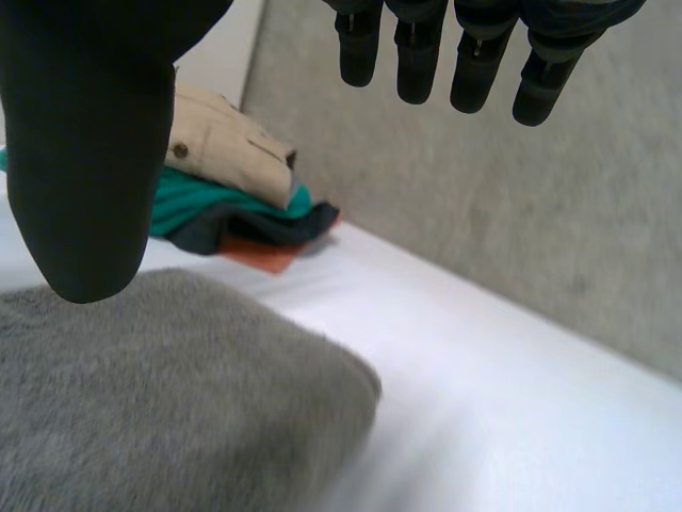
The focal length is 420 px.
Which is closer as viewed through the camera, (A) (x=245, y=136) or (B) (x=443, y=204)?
(A) (x=245, y=136)

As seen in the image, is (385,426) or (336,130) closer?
(385,426)

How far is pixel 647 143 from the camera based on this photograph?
567 millimetres

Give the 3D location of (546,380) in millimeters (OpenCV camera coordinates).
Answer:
(226, 138, 452)

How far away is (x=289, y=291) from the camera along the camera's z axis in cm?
46.0

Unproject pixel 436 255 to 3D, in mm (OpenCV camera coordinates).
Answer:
(177, 5, 754)

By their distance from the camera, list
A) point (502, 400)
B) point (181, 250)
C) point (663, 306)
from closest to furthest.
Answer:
point (502, 400) → point (181, 250) → point (663, 306)

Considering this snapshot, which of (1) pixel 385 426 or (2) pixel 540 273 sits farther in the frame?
(2) pixel 540 273

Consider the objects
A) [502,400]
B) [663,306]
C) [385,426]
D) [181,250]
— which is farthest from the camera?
[663,306]

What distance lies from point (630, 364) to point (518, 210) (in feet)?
0.891

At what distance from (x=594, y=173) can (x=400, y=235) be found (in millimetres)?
325

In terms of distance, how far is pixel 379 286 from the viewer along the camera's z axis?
1.831 feet

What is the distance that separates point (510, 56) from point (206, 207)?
0.523 meters

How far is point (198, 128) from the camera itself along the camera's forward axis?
0.474 metres

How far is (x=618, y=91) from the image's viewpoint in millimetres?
579

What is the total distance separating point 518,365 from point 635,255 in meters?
0.281

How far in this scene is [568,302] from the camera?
25.29 inches

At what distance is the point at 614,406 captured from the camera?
0.444 metres

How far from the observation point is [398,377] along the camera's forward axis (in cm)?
36.7

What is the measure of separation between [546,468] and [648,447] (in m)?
0.153

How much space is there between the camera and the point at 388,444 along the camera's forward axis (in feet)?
0.947

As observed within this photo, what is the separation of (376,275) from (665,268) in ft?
1.301

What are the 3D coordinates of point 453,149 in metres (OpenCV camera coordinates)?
(0.198, -0.175, 0.716)
